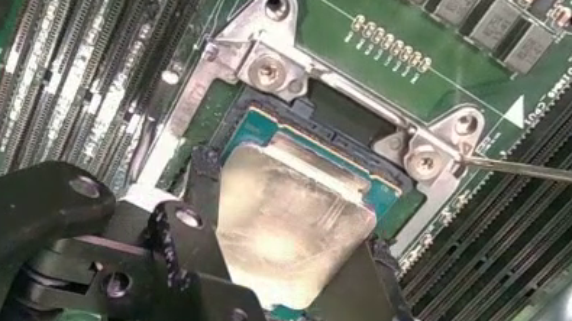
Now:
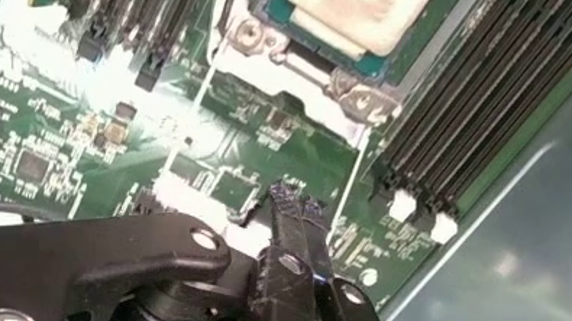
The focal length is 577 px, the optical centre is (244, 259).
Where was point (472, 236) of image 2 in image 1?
out of view
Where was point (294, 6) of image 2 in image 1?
hidden
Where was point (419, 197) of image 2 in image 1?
out of view
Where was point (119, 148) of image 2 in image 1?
out of view
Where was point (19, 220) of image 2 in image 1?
out of view
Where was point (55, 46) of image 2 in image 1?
out of view
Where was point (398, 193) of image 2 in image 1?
out of view
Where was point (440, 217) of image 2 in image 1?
out of view
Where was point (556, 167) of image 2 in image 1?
out of view
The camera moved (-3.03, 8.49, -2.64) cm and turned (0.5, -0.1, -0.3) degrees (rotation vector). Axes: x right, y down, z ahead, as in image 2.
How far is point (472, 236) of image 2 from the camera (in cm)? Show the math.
In image 1: out of view, so can't triangulate
Depth by eye: about 23.1 cm
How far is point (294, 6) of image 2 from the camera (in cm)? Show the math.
In image 1: hidden, so can't triangulate
Depth by eye: about 18.8 cm
